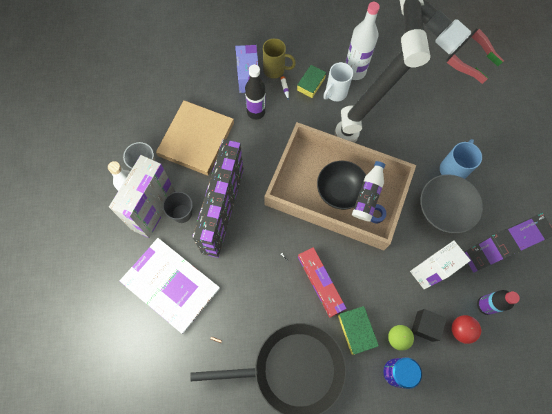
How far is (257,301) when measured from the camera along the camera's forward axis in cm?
135.7

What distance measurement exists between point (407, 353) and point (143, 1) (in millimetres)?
1444

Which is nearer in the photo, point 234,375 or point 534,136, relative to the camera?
point 234,375

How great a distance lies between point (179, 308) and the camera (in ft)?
4.36

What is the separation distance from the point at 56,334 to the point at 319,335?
0.72 metres

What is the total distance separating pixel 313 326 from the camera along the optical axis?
4.247 feet

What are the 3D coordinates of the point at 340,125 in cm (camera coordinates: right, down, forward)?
(20.2, -25.4, 150.2)

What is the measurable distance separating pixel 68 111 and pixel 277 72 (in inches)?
27.00

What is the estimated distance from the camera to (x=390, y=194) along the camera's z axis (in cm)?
146.5

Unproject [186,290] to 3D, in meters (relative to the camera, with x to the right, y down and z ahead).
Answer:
(-0.251, 0.234, 1.345)

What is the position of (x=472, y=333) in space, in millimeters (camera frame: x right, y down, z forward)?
(522, 337, 1274)

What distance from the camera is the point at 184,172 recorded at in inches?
58.27

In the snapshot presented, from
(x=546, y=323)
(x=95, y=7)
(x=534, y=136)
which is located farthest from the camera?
(x=95, y=7)

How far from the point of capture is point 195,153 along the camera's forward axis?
1468 mm

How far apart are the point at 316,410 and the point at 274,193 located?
619 millimetres

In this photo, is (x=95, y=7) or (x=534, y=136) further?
(x=95, y=7)

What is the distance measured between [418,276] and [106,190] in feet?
3.14

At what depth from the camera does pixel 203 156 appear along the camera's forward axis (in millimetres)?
1466

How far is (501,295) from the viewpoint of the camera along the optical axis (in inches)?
48.93

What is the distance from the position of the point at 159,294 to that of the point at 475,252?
89.0 cm

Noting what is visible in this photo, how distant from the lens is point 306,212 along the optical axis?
1.37 meters

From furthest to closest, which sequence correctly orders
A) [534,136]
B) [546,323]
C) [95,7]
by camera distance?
[95,7] > [534,136] > [546,323]

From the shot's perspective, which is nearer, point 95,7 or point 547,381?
point 547,381
